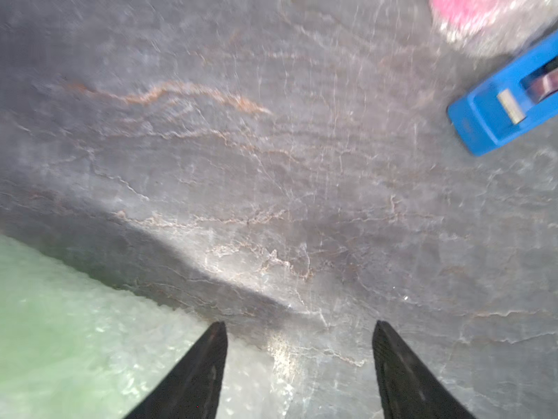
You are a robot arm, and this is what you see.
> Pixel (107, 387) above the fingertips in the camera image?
No.
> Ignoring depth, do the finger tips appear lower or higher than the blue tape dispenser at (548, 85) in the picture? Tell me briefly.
In the picture, the finger tips appear lower than the blue tape dispenser at (548, 85).
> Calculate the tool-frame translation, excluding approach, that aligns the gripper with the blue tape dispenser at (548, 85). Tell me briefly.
It's 19 cm to the right and 8 cm up.
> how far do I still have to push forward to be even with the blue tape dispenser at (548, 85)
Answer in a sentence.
The approach-axis offset between the TCP and the blue tape dispenser at (548, 85) is 14 cm.
